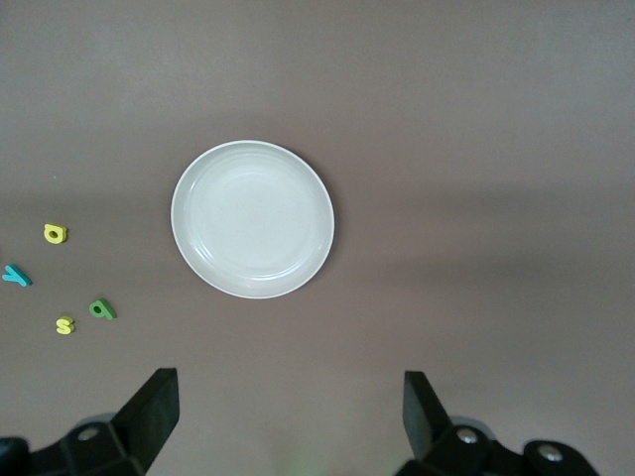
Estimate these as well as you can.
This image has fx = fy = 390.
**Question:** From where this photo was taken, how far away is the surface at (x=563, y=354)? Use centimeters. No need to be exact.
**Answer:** 53 cm

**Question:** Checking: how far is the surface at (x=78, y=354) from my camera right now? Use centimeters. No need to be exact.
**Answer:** 56 cm

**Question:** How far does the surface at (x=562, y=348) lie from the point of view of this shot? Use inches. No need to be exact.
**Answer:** 21 in

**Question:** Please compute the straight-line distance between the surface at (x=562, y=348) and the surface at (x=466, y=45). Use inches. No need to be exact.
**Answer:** 16 in

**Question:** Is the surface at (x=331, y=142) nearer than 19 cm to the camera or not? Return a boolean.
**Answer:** false

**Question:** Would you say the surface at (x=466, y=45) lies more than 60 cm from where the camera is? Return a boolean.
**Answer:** false

